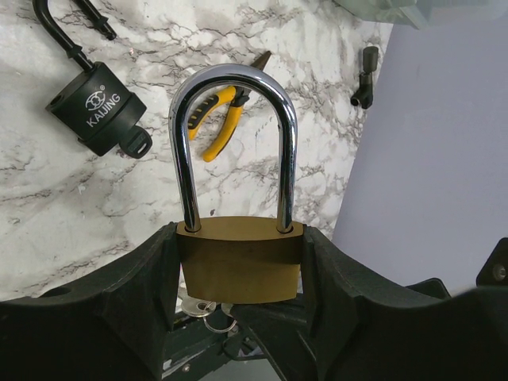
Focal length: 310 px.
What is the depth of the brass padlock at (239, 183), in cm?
12.2
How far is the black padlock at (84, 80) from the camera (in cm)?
22.3
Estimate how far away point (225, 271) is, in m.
0.130
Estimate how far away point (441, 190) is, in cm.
66.1
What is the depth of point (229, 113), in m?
0.366
